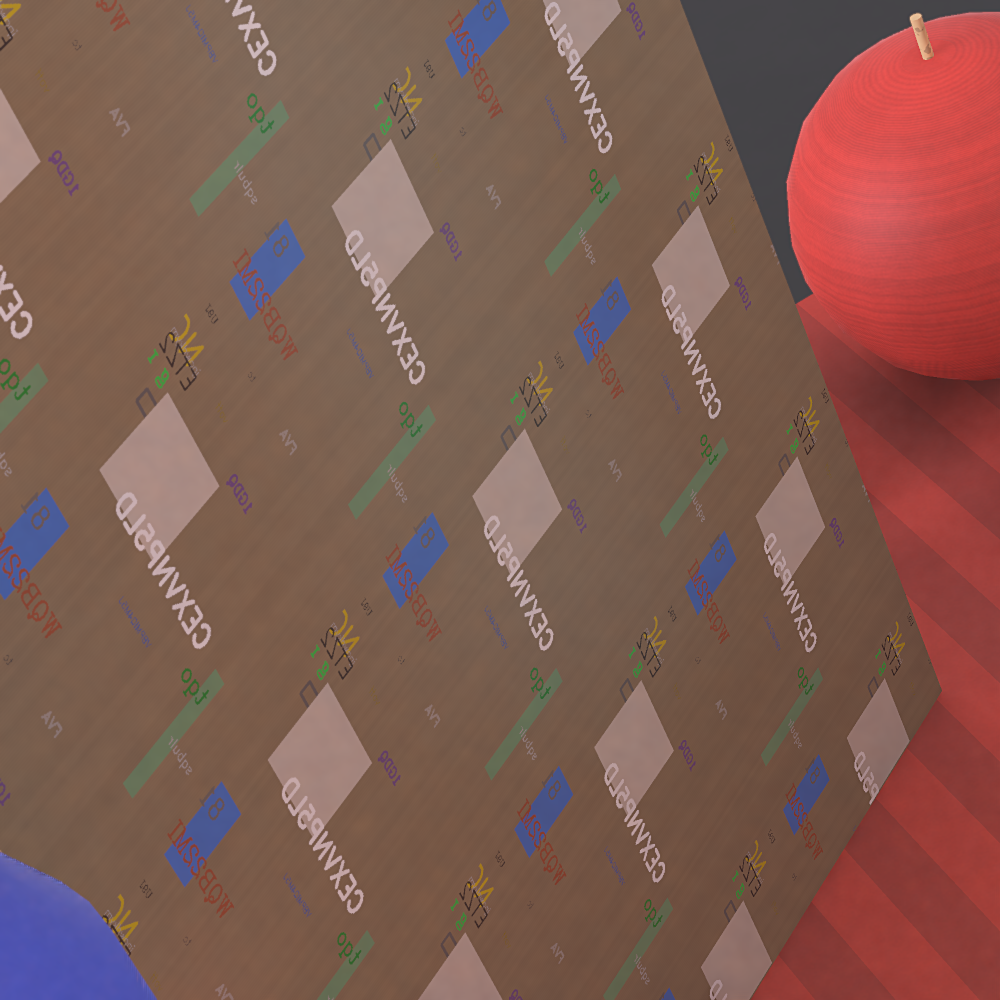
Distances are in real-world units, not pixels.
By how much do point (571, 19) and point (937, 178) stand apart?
16.3 cm

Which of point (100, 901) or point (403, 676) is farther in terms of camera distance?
point (403, 676)

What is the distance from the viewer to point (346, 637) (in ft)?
1.50

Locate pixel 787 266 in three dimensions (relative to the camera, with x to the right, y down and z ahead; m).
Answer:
(0.210, -0.170, 2.185)

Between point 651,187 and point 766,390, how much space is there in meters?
0.05

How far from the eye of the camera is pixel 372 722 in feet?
1.52

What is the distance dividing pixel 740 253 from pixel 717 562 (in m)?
0.06

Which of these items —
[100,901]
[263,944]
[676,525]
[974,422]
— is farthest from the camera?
[974,422]

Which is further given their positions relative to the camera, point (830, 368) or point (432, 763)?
point (830, 368)

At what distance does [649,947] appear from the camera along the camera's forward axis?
20.94 inches

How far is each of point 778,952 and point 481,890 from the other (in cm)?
9.6

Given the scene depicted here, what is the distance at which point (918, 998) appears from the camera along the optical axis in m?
0.55

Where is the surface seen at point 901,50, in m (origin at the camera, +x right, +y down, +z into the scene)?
(0.087, -0.097, 0.647)

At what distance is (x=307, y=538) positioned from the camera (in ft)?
1.47

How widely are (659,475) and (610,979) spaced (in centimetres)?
8.9

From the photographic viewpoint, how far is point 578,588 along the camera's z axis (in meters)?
0.50

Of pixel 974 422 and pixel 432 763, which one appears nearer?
pixel 432 763

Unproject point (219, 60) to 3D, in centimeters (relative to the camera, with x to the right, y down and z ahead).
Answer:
(-3.9, -6.2, 42.1)

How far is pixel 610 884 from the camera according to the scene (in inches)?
20.47

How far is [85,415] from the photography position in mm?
409

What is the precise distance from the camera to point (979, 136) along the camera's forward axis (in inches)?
24.56

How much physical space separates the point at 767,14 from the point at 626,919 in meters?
2.01

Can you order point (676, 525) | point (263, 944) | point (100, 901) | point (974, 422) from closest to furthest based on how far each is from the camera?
1. point (100, 901)
2. point (263, 944)
3. point (676, 525)
4. point (974, 422)
